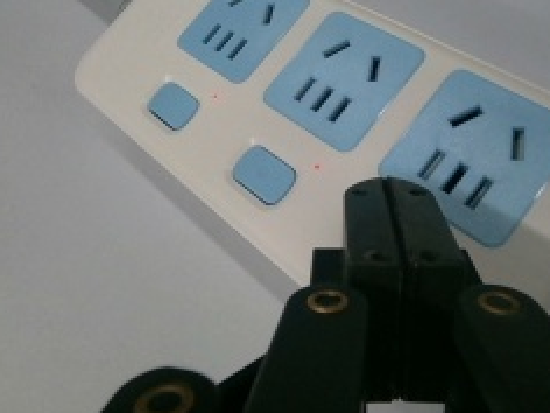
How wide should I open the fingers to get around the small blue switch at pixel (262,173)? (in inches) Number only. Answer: 0.4
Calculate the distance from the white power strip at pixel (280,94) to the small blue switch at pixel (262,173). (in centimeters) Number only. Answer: 2.4
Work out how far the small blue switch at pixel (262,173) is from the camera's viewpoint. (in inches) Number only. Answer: 5.2
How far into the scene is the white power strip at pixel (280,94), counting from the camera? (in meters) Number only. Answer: 0.139
